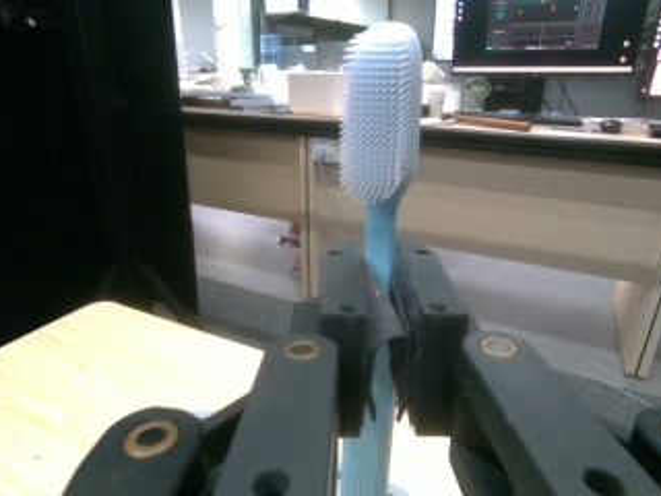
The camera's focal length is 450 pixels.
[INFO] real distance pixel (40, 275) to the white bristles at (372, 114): 1.43 m.
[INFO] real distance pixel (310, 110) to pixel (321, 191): 0.28 m.
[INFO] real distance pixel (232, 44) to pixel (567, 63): 3.32 m.
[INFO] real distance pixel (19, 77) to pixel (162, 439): 1.37 m.
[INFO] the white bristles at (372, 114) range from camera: 0.08 m.
